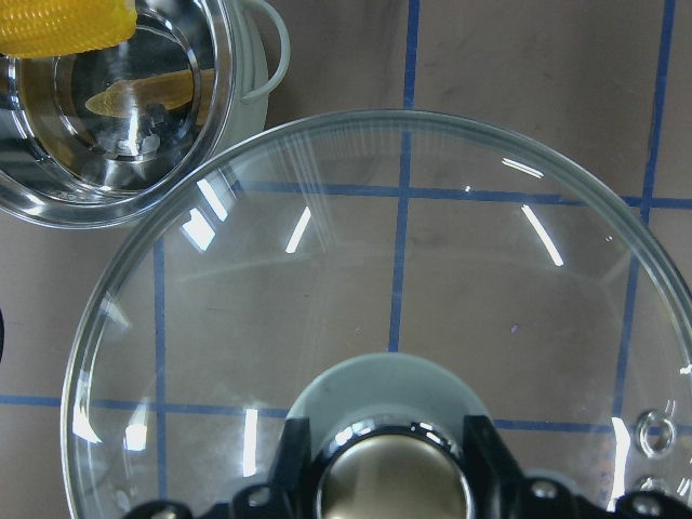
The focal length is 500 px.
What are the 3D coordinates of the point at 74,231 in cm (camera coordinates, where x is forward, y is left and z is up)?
(50.0, 27.9, 2.4)

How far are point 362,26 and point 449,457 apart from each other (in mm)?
426

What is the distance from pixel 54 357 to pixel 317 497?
19.57 inches

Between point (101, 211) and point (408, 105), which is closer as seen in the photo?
point (101, 211)

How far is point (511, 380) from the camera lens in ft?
1.685

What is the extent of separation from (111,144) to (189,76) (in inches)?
3.66

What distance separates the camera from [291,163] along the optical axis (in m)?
0.207

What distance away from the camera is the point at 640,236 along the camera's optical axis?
18.7cm

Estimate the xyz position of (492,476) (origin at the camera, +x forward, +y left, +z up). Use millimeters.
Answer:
(121, -34, -53)

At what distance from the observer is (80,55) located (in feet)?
1.456

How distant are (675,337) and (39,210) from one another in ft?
1.315

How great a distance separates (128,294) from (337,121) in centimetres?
11.0

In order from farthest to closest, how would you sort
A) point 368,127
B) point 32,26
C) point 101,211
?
point 101,211, point 32,26, point 368,127

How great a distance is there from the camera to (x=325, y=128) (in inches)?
7.74

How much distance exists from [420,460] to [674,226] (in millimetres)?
470

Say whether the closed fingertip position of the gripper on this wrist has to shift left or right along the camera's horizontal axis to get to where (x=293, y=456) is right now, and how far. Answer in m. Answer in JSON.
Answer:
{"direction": "left", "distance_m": 0.026}

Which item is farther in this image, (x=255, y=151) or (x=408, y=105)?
(x=408, y=105)

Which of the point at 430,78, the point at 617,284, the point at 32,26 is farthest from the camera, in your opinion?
the point at 430,78

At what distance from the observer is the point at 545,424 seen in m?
0.515

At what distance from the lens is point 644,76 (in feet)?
1.521

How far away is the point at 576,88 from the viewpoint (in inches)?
18.40

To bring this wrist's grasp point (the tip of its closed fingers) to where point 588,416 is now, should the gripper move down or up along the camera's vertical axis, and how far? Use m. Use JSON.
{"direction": "down", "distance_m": 0.099}

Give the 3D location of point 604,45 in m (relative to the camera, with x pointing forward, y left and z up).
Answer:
(0.460, -0.233, 0.195)

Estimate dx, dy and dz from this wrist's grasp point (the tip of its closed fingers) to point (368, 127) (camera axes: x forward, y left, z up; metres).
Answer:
(0.037, 0.005, 0.111)

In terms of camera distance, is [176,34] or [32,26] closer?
[32,26]

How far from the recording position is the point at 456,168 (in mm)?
450

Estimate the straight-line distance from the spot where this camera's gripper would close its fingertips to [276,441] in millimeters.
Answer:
194
